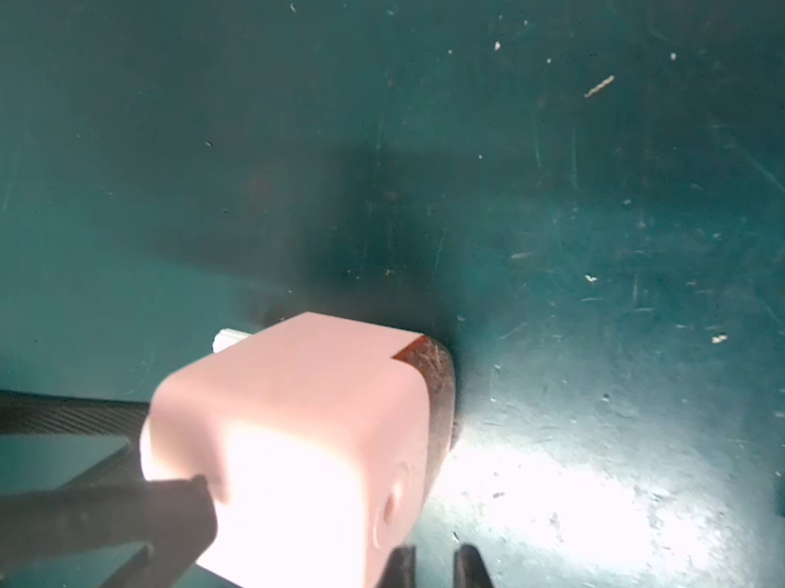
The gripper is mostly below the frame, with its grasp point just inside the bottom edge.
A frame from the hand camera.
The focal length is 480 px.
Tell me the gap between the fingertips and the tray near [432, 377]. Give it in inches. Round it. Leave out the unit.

3

